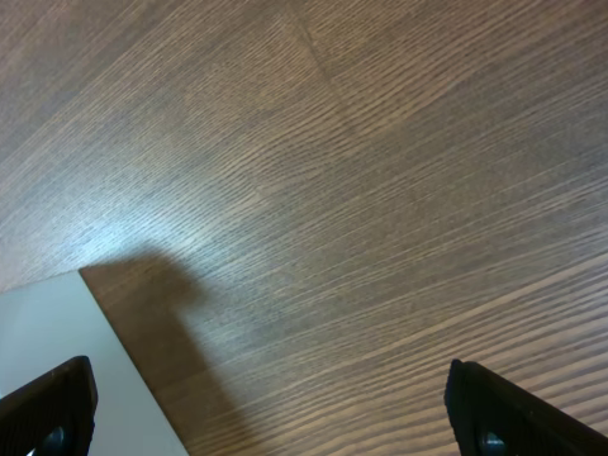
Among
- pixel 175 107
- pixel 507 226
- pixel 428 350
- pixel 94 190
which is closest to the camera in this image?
pixel 507 226

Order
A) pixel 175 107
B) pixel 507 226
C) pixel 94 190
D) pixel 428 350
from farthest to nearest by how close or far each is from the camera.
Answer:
pixel 94 190
pixel 175 107
pixel 428 350
pixel 507 226

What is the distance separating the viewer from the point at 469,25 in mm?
233

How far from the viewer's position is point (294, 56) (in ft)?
0.85

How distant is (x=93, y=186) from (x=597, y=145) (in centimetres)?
33.5

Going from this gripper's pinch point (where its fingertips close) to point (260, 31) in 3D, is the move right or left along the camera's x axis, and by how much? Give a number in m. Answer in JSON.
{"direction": "left", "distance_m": 0.023}

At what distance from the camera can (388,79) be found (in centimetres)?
24.8

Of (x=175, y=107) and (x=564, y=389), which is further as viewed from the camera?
(x=175, y=107)

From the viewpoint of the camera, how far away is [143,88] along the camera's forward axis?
0.956 ft

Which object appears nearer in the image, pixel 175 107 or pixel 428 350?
pixel 428 350

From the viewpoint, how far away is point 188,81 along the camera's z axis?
0.28 meters

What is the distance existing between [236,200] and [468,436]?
222 millimetres

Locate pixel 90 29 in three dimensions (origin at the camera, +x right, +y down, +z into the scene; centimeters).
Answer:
(-16.0, -14.9, 29.6)

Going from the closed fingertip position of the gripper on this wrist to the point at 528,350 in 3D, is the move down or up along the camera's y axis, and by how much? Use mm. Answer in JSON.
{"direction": "down", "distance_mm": 38}

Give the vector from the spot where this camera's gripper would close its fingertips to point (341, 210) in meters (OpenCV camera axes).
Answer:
(0.029, -0.046, 0.172)

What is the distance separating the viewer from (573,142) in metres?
0.23

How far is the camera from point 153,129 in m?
0.29

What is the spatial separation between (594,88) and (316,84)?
0.15m

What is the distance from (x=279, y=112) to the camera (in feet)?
0.88

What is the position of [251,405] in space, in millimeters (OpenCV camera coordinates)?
(-39, 132, 304)

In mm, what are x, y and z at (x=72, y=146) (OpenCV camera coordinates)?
(-184, -65, 314)

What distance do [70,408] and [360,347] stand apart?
21.8 cm

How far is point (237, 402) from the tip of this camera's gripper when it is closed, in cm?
23.7

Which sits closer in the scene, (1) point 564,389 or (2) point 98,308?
(1) point 564,389

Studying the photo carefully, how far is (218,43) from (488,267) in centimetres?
22.3

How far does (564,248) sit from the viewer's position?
237 mm

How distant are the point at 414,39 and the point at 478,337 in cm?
18.1
